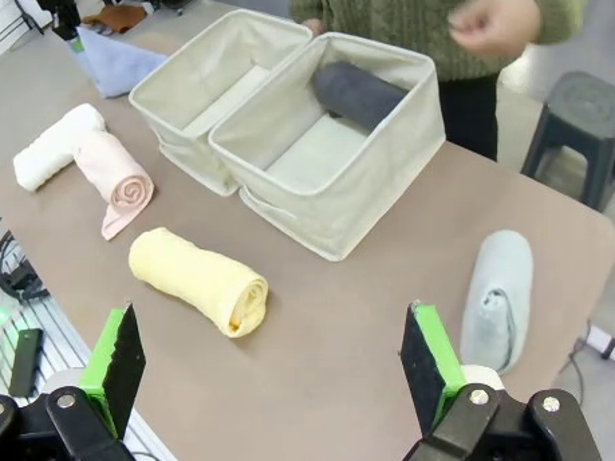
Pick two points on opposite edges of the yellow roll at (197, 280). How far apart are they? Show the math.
True size ≈ 7.5 cm
Edges: (185, 301), (215, 253)
Apparent size = sqrt((215 - 185)^2 + (301 - 253)^2) = 57 px
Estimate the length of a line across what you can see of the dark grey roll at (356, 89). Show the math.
True size ≈ 8.0 cm
Edges: (343, 117), (366, 71)
Apparent size = sqrt((366 - 343)^2 + (117 - 71)^2) = 51 px
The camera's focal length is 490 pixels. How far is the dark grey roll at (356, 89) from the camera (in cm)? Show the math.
Depth = focal length * true size / apparent size = 490 * 8.0 / 51 = 76.9 cm
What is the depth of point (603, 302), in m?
1.244
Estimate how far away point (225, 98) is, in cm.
94.4
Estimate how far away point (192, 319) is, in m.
0.668
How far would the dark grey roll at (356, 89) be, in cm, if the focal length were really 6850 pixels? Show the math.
Depth = focal length * true size / apparent size = 6850 * 8.0 / 51 = 1074.5 cm
